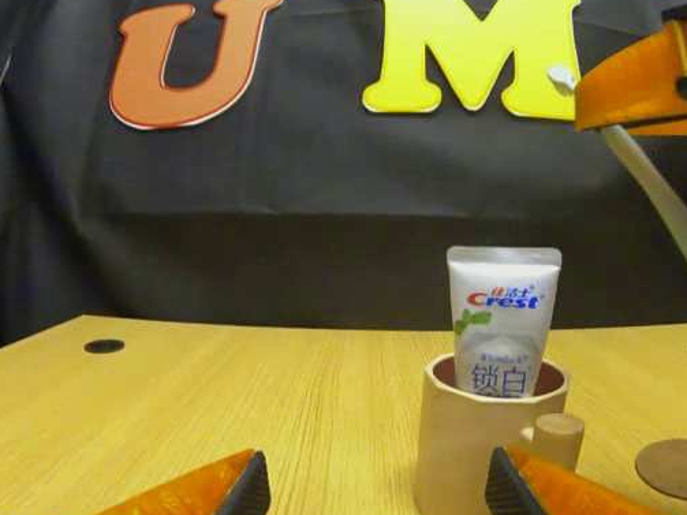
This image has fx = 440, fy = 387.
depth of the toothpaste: 7 inches
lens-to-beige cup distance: 7 inches
